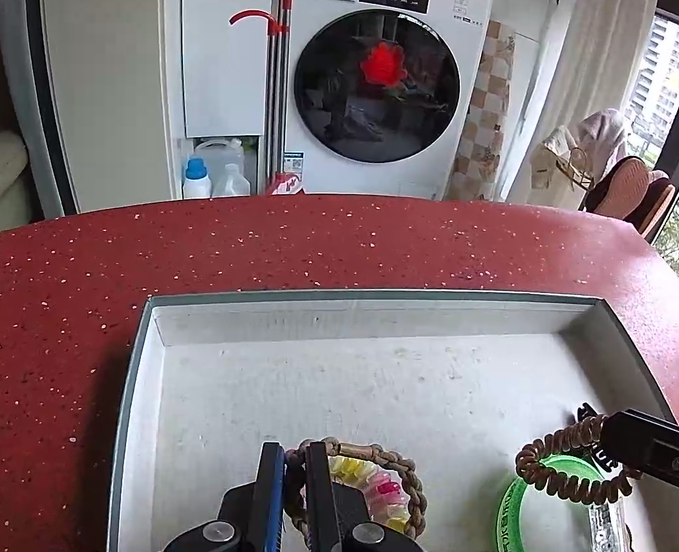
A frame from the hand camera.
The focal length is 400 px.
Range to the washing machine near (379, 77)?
106.1 centimetres
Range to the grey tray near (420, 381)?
20.4 centimetres
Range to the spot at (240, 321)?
19.7 centimetres
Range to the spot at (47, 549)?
10.6 centimetres
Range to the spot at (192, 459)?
15.1 centimetres
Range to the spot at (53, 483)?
13.0 centimetres
